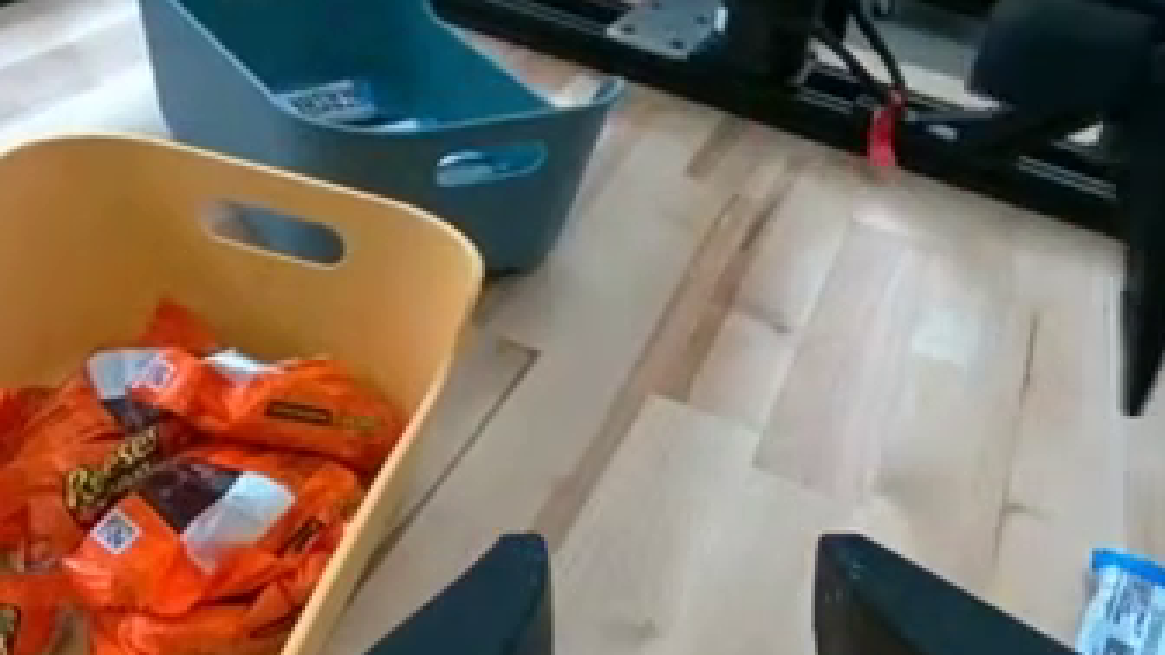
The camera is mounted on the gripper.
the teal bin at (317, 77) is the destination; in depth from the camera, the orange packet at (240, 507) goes farther
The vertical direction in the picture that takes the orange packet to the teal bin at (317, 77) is up.
